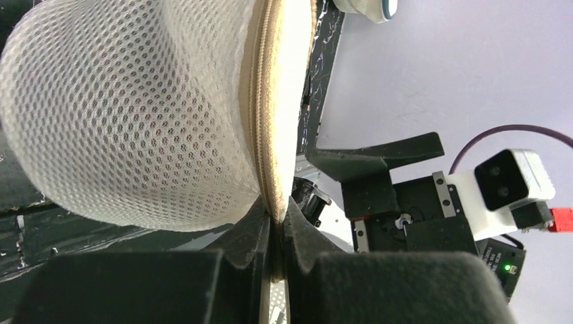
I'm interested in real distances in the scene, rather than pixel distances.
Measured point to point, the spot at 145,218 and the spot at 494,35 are 71.9 cm apart.
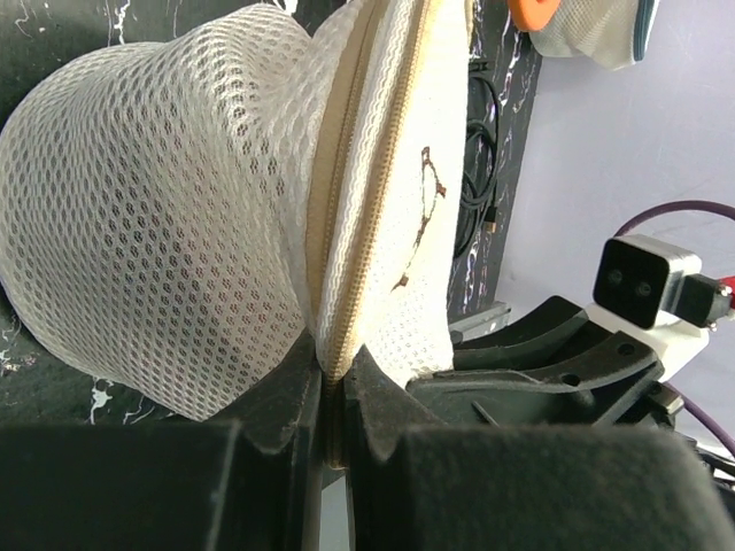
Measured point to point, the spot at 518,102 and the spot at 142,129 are 58.2 cm apart.
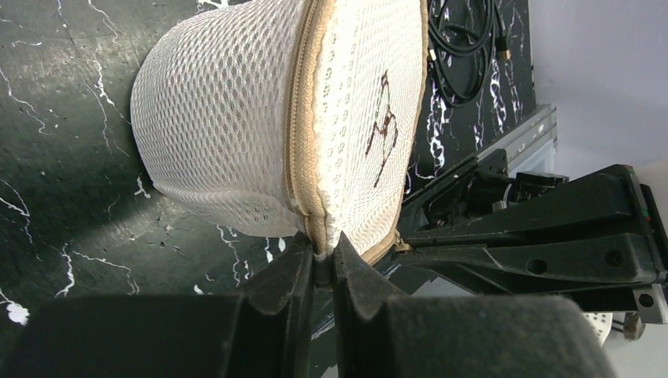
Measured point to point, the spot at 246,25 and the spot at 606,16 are 60.8 cm apart.
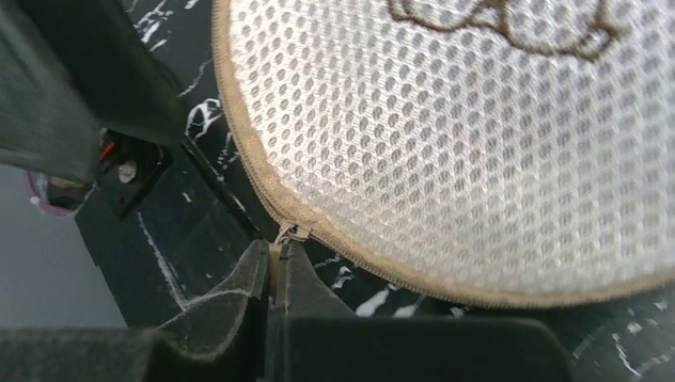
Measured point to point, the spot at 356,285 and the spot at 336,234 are 11.8 cm apart.
